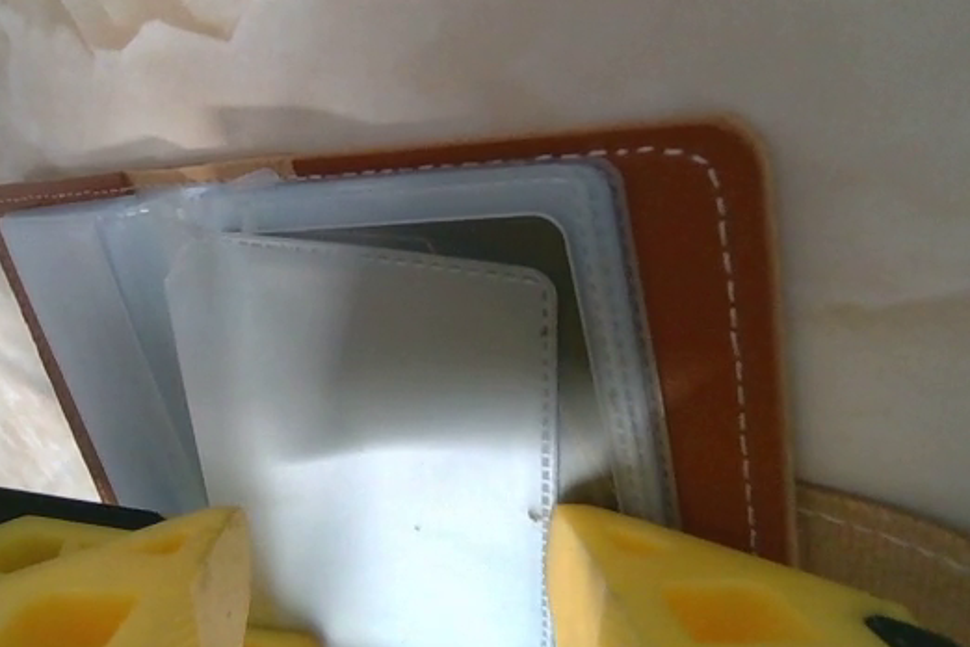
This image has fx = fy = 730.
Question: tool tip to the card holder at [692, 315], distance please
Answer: I'd put it at 4.6 cm.

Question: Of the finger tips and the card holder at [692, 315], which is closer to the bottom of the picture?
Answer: The finger tips are nearer the bottom of the picture than the card holder at [692, 315].

